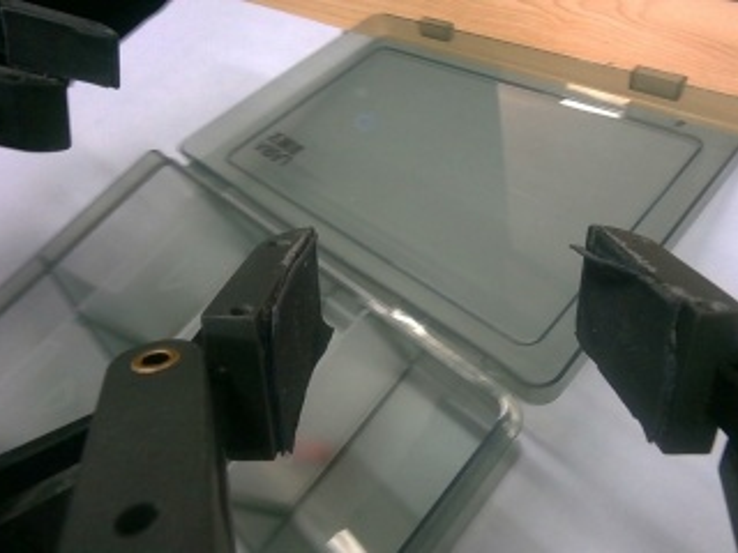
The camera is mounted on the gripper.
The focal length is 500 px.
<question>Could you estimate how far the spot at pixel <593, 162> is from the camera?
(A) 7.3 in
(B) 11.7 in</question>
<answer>(A) 7.3 in</answer>
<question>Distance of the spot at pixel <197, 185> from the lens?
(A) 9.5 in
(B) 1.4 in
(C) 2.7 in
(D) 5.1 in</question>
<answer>(A) 9.5 in</answer>
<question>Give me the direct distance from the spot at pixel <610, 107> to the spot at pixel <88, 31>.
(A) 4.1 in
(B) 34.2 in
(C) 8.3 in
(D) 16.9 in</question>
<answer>(C) 8.3 in</answer>
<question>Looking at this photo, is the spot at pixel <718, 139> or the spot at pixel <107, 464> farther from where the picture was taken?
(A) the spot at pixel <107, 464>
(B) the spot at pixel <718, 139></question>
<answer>(B) the spot at pixel <718, 139></answer>
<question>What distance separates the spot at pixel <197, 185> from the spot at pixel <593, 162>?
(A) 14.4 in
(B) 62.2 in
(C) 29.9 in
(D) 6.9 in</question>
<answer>(D) 6.9 in</answer>
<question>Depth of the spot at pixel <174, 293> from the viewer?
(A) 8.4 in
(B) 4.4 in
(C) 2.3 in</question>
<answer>(A) 8.4 in</answer>
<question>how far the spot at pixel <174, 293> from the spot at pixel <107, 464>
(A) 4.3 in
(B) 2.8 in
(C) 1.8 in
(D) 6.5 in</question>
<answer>(D) 6.5 in</answer>
